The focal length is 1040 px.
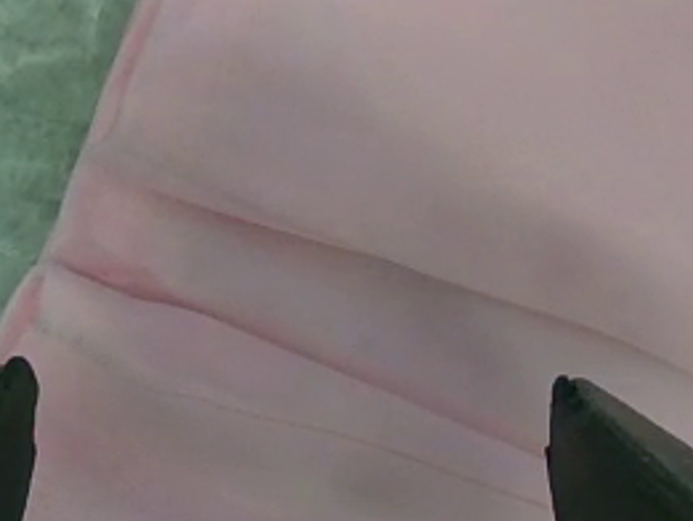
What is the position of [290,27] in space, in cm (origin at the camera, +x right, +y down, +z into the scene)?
(-1.1, -4.6, 20.7)

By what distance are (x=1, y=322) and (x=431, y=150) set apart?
0.310 ft

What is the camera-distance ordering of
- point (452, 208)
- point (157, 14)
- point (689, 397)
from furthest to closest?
point (689, 397)
point (452, 208)
point (157, 14)

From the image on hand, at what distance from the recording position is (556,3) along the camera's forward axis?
216 mm

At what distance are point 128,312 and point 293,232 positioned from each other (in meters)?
0.037

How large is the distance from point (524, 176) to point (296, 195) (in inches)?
1.94

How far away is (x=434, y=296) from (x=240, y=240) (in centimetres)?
4.4

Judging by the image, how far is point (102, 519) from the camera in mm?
221

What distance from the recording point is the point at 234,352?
21.8 centimetres

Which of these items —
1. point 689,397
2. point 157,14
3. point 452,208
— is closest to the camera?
point 157,14

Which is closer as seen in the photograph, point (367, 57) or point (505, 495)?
point (367, 57)

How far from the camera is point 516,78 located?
0.218 meters

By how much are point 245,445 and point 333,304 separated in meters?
0.036

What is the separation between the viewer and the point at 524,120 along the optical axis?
220 millimetres

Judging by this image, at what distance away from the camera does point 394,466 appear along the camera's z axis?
232 millimetres

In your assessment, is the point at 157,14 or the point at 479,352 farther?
the point at 479,352

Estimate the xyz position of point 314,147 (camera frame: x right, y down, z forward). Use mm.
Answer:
(-7, -23, 213)

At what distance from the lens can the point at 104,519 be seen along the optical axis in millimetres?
221

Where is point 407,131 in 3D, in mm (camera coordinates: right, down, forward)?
(13, -27, 216)

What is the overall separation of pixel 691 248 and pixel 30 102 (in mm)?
146

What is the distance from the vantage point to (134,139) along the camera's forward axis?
20.5 cm

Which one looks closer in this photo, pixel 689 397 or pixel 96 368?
pixel 96 368

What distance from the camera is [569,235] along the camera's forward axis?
0.748 ft
